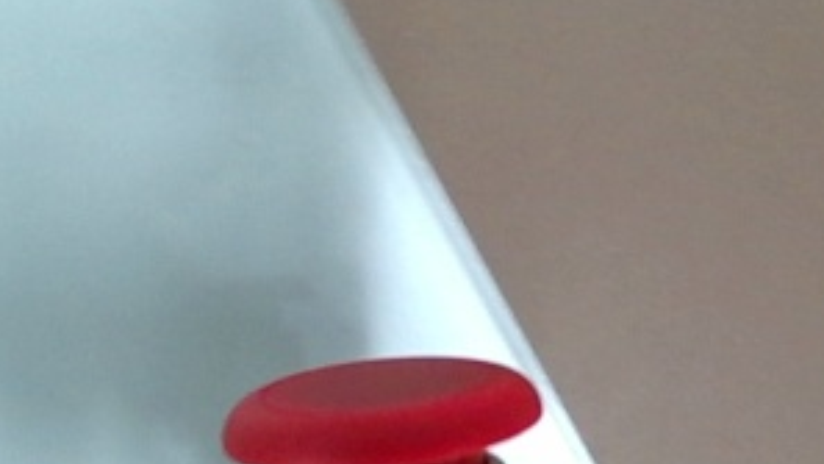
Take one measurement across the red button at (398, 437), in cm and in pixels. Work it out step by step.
Actual size: about 3.6 cm
Edge pixels: (223, 437), (509, 437)
Apparent size = 509 - 223 = 286 px
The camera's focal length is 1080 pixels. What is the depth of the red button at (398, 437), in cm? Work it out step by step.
Distance from the camera = focal length * actual size / apparent size = 1080 * 3.6 / 286 = 13.6 cm
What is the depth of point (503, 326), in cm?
36.6
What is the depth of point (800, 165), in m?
0.380
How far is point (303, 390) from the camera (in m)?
0.147
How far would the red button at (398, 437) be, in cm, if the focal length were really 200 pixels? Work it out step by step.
Distance from the camera = focal length * actual size / apparent size = 200 * 3.6 / 286 = 2.5 cm
